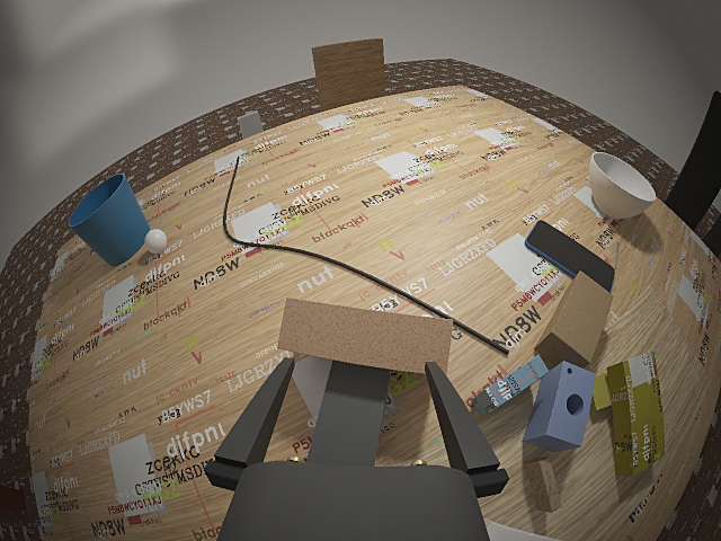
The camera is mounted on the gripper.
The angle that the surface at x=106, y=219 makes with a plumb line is 5°.
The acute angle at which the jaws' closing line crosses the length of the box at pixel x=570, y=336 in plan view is 44°.
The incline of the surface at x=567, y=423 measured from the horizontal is 0°.
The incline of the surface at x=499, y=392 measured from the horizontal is 0°.
